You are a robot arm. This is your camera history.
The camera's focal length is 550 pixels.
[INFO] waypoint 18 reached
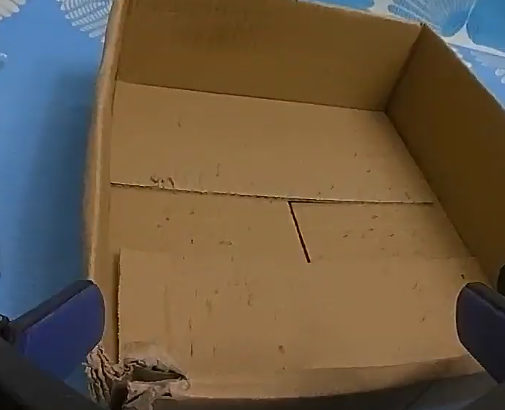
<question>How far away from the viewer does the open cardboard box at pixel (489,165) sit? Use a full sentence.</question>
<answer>The picture puts the open cardboard box at pixel (489,165) at a depth of 390 mm.</answer>
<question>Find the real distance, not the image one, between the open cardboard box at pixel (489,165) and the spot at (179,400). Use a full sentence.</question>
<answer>Measured in 3D, the distance from the open cardboard box at pixel (489,165) to the spot at (179,400) is 318 mm.</answer>
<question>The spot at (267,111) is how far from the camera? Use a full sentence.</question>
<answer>Looking through the camera, the spot at (267,111) is about 485 mm away.</answer>
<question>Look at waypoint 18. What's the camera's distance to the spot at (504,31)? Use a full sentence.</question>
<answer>Relative to the camera, the spot at (504,31) sits at a depth of 785 mm.</answer>
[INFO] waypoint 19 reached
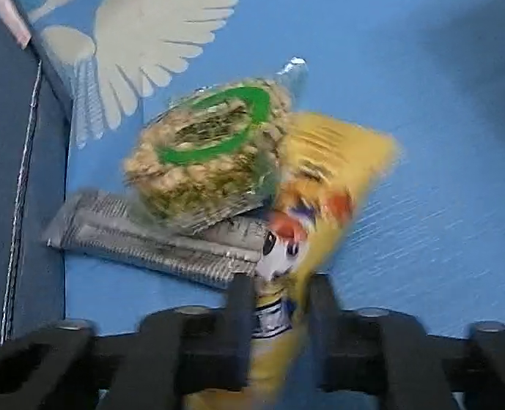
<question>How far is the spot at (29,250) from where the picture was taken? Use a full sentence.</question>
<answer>The depth at the spot at (29,250) is 264 mm.</answer>
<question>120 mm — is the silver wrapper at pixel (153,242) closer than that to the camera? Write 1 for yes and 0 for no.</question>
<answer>0</answer>
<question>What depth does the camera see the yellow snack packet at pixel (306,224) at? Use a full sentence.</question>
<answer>The yellow snack packet at pixel (306,224) has a depth from the camera of 155 mm.</answer>
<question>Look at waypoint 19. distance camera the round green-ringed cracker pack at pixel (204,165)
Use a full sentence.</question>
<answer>The camera sees the round green-ringed cracker pack at pixel (204,165) at a depth of 220 mm.</answer>
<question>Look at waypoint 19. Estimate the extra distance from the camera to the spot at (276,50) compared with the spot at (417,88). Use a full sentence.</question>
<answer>Along the viewing axis, the spot at (276,50) lies beyond the spot at (417,88) by 70 mm.</answer>
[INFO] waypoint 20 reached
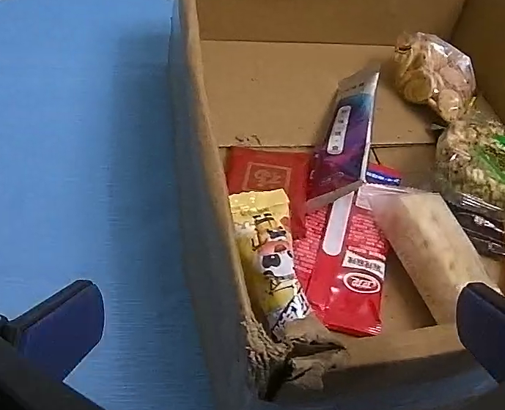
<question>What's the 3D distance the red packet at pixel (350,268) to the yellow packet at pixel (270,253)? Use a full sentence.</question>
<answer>The estimated distance from the yellow packet at pixel (270,253) to the red packet at pixel (350,268) is 63 mm.</answer>
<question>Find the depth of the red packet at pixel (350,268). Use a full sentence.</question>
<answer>As far as I can tell, the red packet at pixel (350,268) is 314 mm from the camera.</answer>
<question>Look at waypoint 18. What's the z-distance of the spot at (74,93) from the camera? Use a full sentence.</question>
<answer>The camera's distance to the spot at (74,93) comes out to 487 mm.</answer>
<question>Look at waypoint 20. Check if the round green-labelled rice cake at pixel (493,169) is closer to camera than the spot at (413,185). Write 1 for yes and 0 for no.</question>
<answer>1</answer>
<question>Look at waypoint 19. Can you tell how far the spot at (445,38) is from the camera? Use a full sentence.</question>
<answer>The spot at (445,38) appears at a camera distance of 260 mm.</answer>
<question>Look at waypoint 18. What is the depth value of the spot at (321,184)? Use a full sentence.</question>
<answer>Seen from the camera, the spot at (321,184) lies at a depth of 429 mm.</answer>
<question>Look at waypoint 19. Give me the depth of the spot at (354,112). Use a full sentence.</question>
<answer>The range from the camera to the spot at (354,112) is 254 mm.</answer>
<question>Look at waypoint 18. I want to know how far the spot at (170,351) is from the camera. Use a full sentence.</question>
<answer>The camera sees the spot at (170,351) at a depth of 287 mm.</answer>
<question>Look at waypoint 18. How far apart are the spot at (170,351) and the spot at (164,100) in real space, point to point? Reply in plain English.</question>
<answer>Straight-line distance, the spot at (170,351) to the spot at (164,100): 244 mm.</answer>
